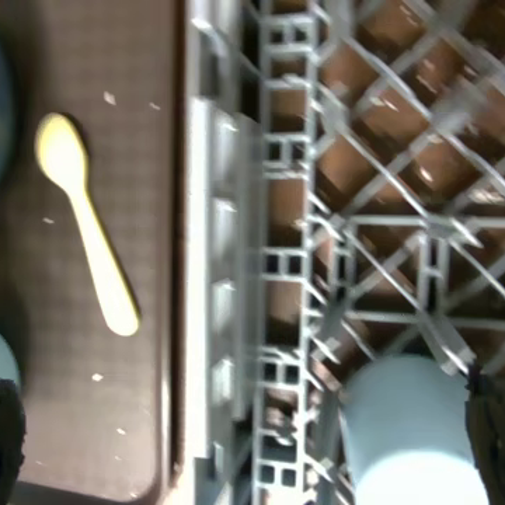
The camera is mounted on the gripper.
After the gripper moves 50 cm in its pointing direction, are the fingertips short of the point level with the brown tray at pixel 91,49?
no
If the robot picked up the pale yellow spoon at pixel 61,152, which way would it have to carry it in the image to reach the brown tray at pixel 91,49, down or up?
up
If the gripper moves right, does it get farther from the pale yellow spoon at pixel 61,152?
yes
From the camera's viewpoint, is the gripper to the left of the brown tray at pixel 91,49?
no
